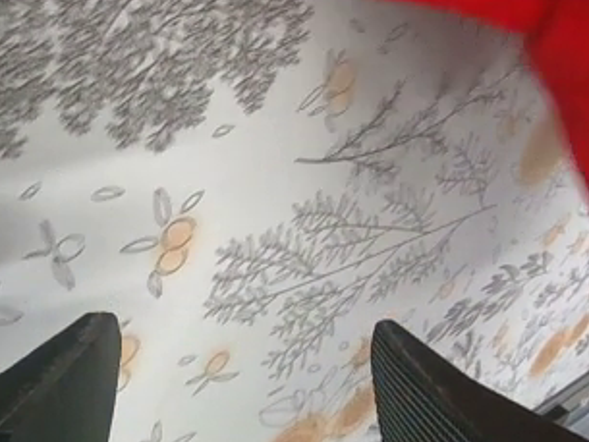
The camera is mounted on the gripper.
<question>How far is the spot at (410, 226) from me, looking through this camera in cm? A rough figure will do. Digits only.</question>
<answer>27</answer>
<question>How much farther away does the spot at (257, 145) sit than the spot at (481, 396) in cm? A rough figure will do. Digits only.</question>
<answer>9</answer>
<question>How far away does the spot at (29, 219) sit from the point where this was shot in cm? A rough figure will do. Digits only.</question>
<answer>15</answer>
